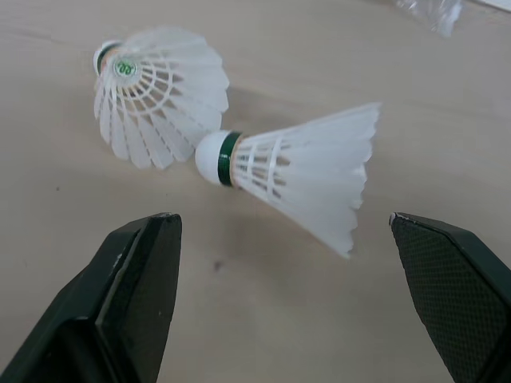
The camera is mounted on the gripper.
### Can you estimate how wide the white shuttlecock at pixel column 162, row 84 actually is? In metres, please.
0.072 metres wide.

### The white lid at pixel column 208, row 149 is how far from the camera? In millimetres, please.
Roughly 136 millimetres.

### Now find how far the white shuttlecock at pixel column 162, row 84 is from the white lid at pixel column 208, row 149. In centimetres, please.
It comes to 4.8 centimetres.

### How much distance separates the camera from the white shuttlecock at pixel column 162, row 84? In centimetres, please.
Roughly 15.6 centimetres from the viewpoint.

